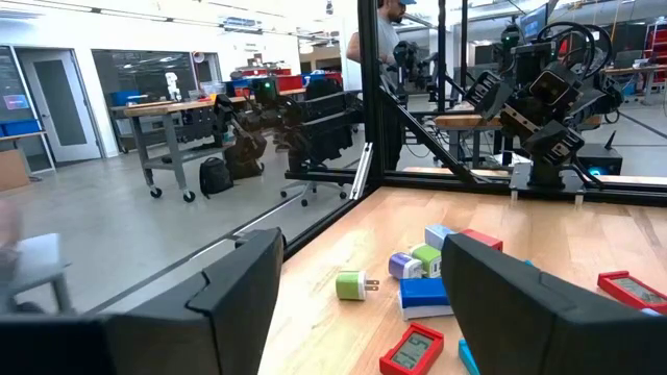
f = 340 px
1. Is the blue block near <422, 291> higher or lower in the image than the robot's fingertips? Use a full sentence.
In the image, the blue block near <422, 291> appears lower than the robot's fingertips.
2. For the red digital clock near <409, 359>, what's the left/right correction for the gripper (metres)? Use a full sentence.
Relative to the jaws, the side-to-side position of the red digital clock near <409, 359> is 0.059 metres to the right.
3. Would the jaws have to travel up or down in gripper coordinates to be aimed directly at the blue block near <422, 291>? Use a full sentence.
In the end effector's frame, pointing straight at the blue block near <422, 291> requires the gripper to move down.
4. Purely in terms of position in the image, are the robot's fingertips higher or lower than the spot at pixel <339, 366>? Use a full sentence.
The robot's fingertips are higher in the image.
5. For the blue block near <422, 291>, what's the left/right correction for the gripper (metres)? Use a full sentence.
Relative to the jaws, the side-to-side position of the blue block near <422, 291> is 0.086 metres to the right.
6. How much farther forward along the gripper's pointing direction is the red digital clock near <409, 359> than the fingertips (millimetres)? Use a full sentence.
Along the tool axis, the red digital clock near <409, 359> sits beyond the tool tip by 134 millimetres.
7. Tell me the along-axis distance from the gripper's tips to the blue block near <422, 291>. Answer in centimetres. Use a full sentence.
The remaining forward travel before the fingers are even with the blue block near <422, 291> is 20.5 centimetres.
